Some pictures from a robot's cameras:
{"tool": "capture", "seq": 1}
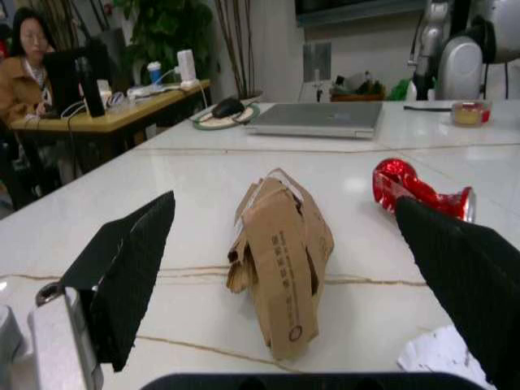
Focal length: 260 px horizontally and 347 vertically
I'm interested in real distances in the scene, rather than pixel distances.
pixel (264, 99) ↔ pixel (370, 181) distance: 2.27 metres
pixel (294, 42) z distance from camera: 2.37 metres
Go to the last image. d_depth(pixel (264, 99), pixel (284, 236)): 2.39 metres
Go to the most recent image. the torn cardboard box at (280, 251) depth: 0.18 metres
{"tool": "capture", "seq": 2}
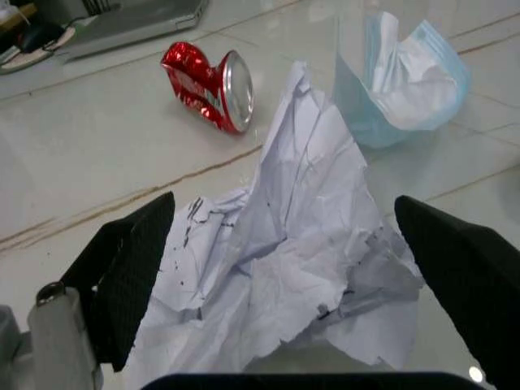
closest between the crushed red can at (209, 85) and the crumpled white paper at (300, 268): the crumpled white paper
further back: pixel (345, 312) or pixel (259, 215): pixel (259, 215)
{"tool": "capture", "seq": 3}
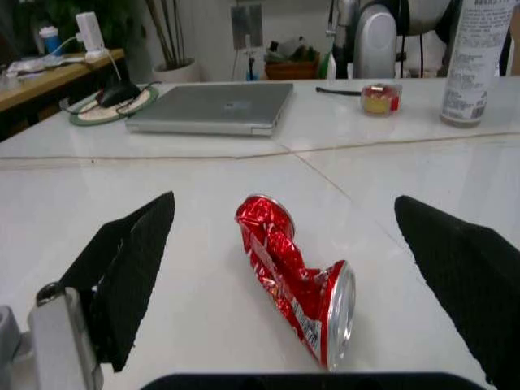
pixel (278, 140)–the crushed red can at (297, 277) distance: 0.27 metres
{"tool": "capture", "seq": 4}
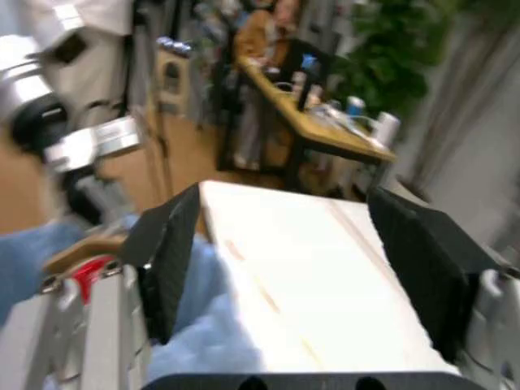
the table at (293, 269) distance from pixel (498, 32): 2.39 metres
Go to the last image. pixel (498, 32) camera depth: 1.89 metres
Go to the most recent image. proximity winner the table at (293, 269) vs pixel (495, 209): the table at (293, 269)
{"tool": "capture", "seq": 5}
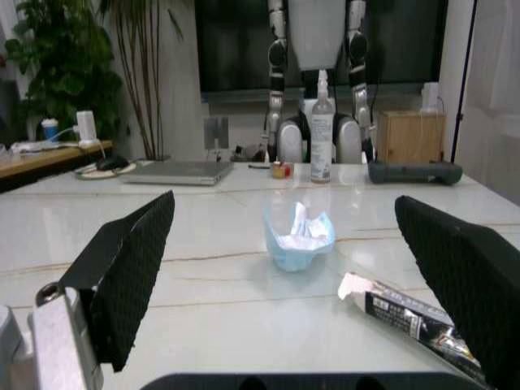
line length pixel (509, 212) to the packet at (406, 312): 0.43 metres
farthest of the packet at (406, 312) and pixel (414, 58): pixel (414, 58)
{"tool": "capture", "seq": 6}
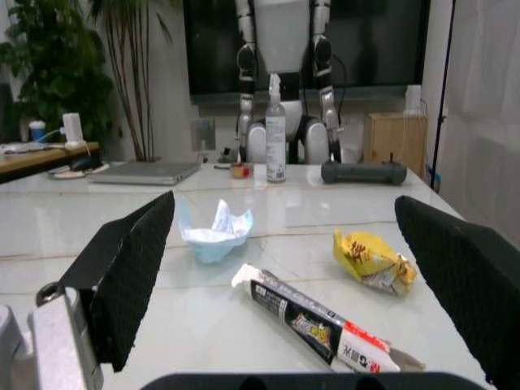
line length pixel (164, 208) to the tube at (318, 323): 0.19 metres
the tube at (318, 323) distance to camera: 0.25 metres
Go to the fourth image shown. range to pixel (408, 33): 2.32 metres
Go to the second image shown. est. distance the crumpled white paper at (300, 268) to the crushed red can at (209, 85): 0.18 metres
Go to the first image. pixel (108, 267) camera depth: 0.07 metres
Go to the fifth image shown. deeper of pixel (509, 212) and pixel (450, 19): pixel (450, 19)
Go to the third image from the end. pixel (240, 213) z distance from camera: 0.58 metres
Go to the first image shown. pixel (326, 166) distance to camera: 0.48 metres
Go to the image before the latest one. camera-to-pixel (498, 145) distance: 1.40 metres
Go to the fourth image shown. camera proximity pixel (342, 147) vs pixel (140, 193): pixel (342, 147)
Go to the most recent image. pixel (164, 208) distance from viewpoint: 0.11 metres
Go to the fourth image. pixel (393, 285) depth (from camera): 0.61 metres
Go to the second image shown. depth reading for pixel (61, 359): 0.06 metres
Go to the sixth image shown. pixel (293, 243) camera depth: 0.45 metres
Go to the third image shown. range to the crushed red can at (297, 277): 0.19 metres
